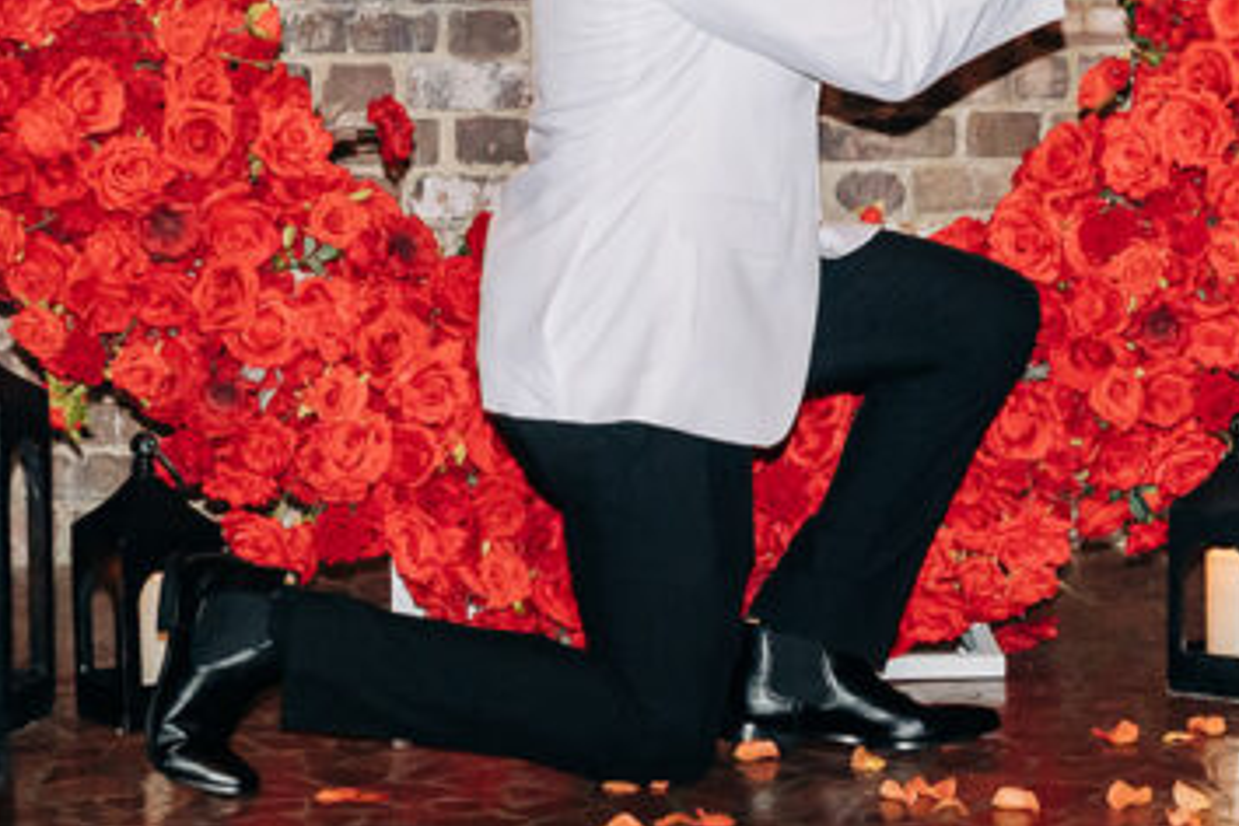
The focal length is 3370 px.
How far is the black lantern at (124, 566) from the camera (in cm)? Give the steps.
Edges: (192, 495), (77, 712)
Real size ≈ 29.3 cm
Apparent size = √((192 - 77)² + (712 - 495)²) = 246 px
Distance = focal length · real size / apparent size = 3370 · 29.3 / 246 = 401.4 cm
